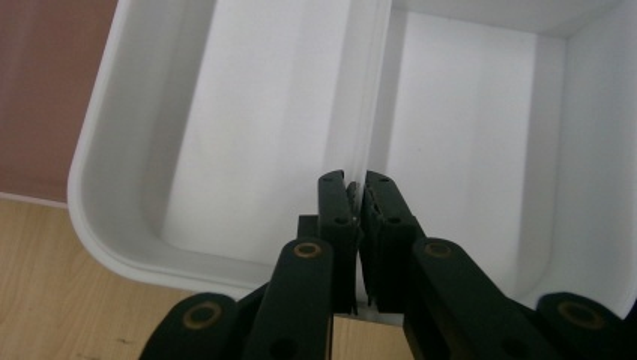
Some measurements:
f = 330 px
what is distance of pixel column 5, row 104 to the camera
Pixel column 5, row 104 has a depth from the camera of 22.8cm.

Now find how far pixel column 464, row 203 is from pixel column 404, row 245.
As the crow flies, pixel column 404, row 245 to pixel column 464, row 203 is 13.0cm.

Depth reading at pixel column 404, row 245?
Pixel column 404, row 245 is at a depth of 7.7cm.

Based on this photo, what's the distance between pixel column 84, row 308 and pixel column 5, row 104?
The real-world distance between pixel column 84, row 308 and pixel column 5, row 104 is approximately 17.7cm.

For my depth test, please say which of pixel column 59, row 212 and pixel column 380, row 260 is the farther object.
Of pixel column 59, row 212 and pixel column 380, row 260, the camera is farther from pixel column 59, row 212.

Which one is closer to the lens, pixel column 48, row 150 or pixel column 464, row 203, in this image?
The nearer to the camera, of pixel column 48, row 150 and pixel column 464, row 203, is pixel column 464, row 203.

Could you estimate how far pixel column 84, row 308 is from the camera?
The camera is separated from pixel column 84, row 308 by 28.5cm.

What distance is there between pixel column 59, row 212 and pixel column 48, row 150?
Measured in 3D, the distance from pixel column 59, row 212 to pixel column 48, row 150 is 10.9cm.

